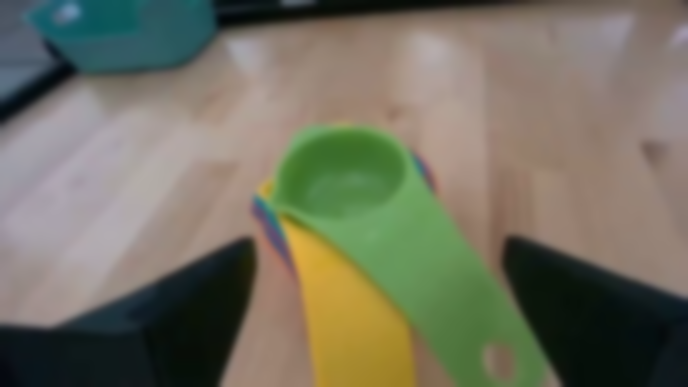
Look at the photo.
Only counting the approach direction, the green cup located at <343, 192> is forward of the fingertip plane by three inches.
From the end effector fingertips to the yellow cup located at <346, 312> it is one inch.
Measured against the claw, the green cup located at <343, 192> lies left.
